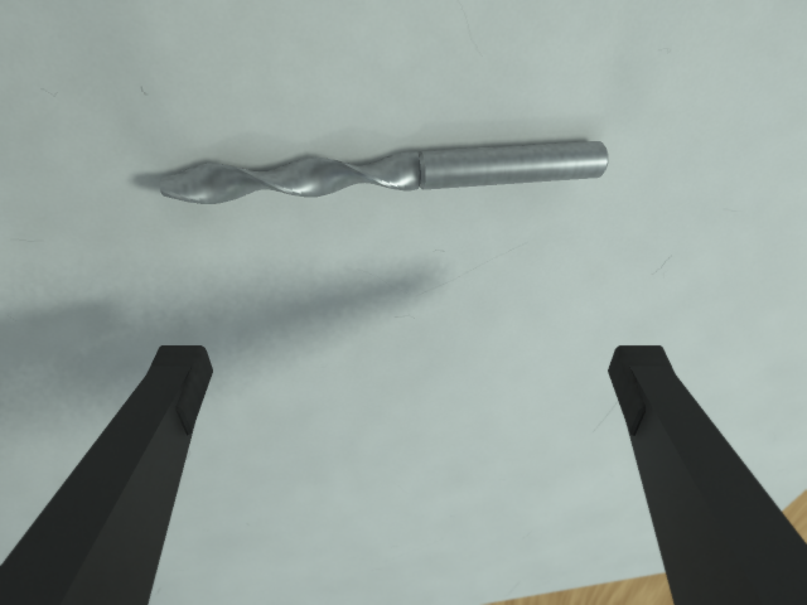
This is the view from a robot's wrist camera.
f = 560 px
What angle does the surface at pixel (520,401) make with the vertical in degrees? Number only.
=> 90
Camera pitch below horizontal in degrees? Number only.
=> 45
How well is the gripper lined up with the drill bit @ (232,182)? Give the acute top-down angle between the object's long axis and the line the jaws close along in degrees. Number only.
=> 3
